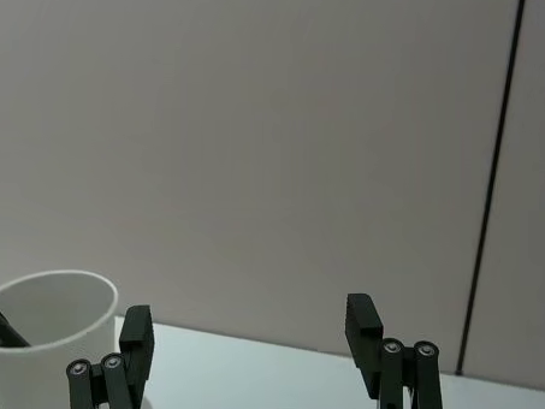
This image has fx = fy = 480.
which farther pixel (190, 27) or pixel (42, 166):
Pixel (42, 166)
viewer distance to pixel (250, 355):
0.432m
pixel (157, 242) distance from viewpoint:
0.439m
depth to pixel (144, 399):
0.379m
true distance pixel (250, 355) to pixel (491, 116):
0.278m
pixel (455, 48) distance from lens:
0.325m
